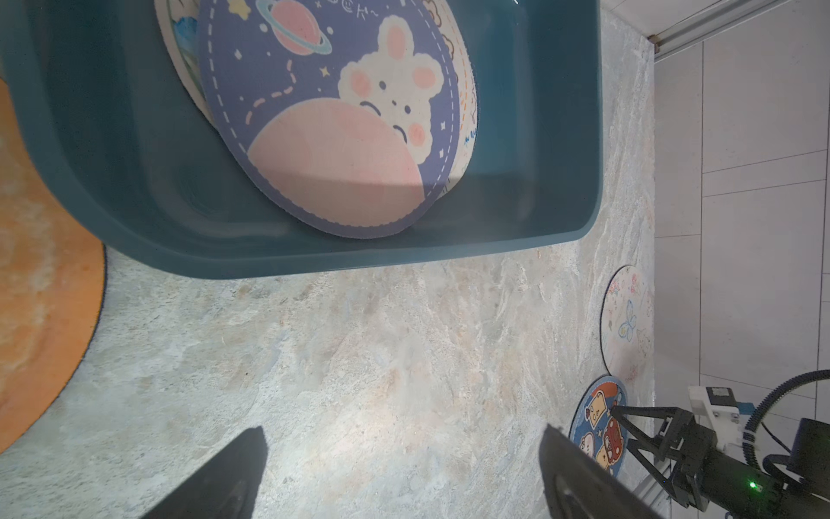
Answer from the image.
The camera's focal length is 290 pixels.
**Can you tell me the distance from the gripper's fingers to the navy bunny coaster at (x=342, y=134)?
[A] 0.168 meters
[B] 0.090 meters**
A

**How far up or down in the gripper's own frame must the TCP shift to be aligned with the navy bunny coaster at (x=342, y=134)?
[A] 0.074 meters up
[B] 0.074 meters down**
A

